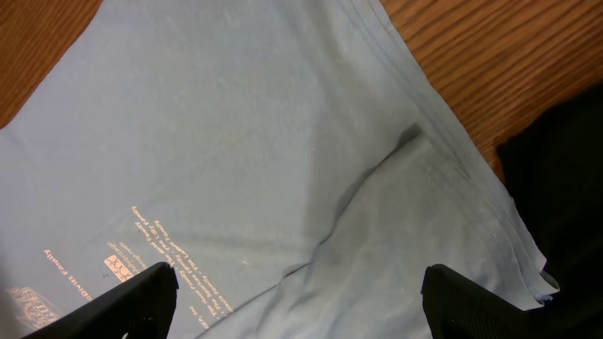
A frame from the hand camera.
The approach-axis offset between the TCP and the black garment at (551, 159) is 95 mm.
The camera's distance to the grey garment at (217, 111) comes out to 238 mm.
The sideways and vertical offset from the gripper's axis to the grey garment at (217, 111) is 65 mm to the left and 13 mm up.
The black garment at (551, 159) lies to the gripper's right.
